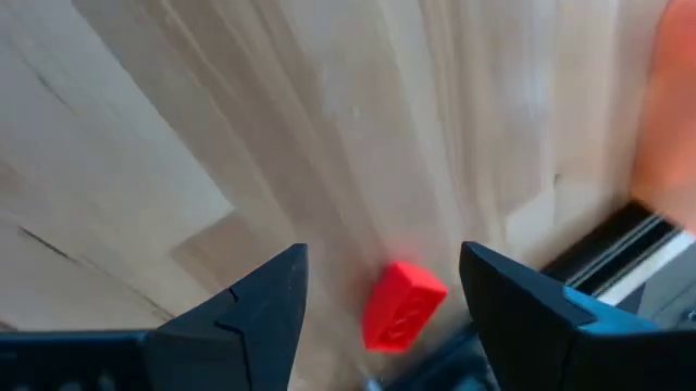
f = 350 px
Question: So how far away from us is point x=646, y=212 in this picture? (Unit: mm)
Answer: Approx. 303 mm

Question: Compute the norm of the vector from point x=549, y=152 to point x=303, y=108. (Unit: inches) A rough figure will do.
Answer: Approx. 7 in

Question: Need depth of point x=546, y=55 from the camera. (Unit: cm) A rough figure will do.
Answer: Approx. 19 cm

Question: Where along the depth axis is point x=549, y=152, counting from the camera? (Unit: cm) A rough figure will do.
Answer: Approx. 23 cm

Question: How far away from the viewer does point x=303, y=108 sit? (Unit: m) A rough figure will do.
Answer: Approx. 0.14 m

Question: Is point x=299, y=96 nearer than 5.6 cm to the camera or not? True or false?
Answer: False

